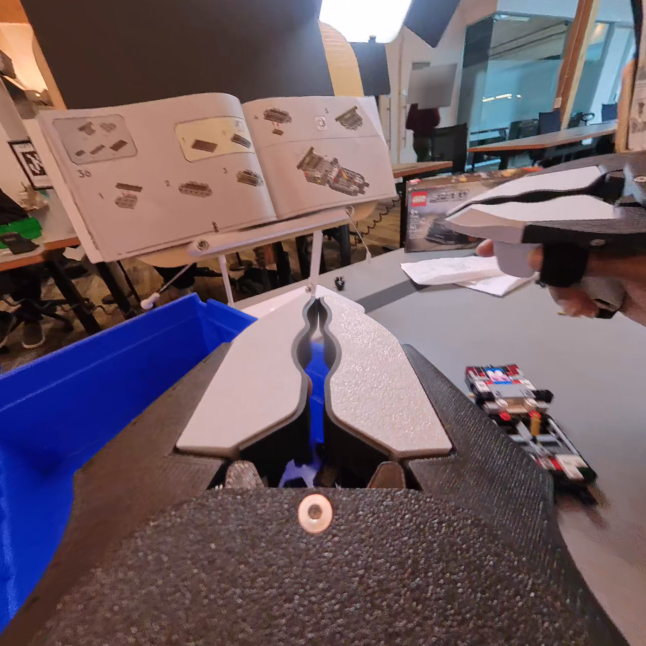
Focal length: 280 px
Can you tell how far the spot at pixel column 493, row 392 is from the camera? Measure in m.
0.263
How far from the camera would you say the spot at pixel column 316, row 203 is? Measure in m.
0.341
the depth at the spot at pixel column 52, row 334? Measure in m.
2.078
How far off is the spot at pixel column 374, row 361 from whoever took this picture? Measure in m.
0.088
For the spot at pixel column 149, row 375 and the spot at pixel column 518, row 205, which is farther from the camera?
spot at pixel column 149, row 375
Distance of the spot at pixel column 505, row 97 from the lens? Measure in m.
4.874
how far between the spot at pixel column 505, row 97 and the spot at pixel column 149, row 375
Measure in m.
6.910
